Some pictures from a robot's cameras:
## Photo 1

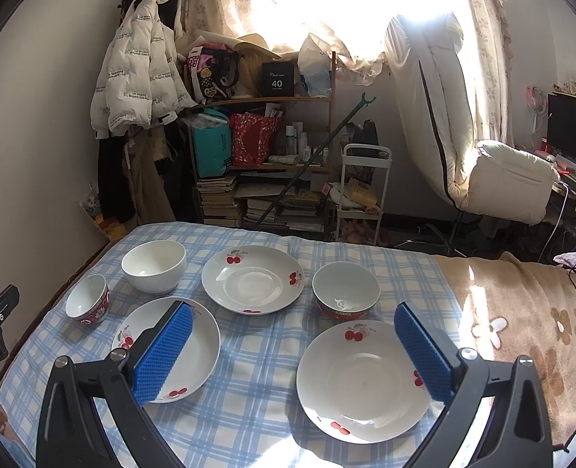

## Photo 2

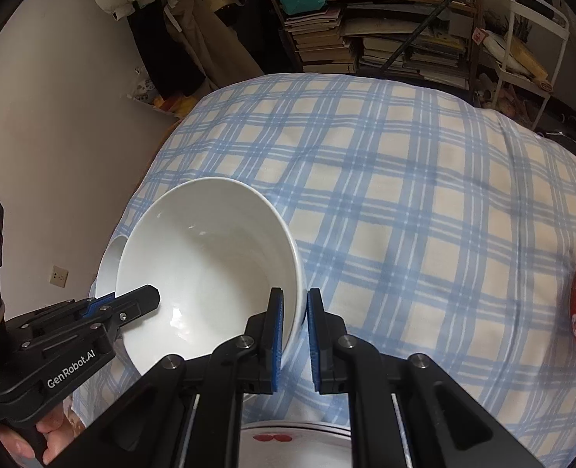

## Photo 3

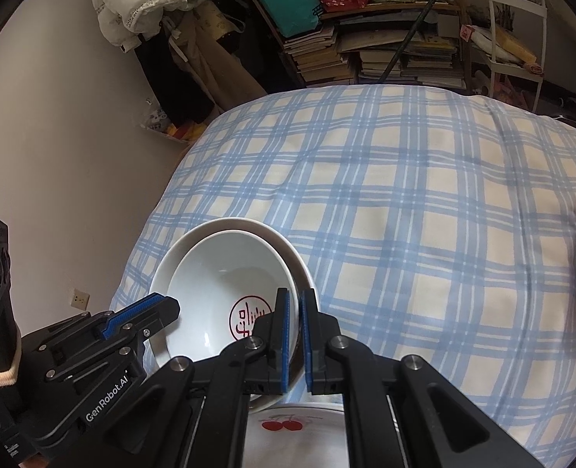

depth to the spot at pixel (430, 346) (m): 0.124
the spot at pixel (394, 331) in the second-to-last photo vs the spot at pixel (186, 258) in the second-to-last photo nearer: spot at pixel (394, 331) in the second-to-last photo
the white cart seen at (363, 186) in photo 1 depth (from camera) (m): 0.980
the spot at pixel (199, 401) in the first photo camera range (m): 0.239
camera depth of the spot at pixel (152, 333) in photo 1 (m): 0.079
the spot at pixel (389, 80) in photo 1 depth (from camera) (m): 0.926
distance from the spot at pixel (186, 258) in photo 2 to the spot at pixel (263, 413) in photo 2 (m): 0.141
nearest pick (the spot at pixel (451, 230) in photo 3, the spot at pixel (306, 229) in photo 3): spot at pixel (451, 230) in photo 3
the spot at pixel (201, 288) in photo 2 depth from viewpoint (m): 0.174
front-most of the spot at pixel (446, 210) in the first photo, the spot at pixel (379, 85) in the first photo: spot at pixel (379, 85) in the first photo
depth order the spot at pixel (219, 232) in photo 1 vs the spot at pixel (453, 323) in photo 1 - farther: spot at pixel (219, 232) in photo 1
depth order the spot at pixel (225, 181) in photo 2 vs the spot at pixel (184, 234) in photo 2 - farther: spot at pixel (184, 234) in photo 2
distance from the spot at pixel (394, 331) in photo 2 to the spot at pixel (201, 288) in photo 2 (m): 0.145
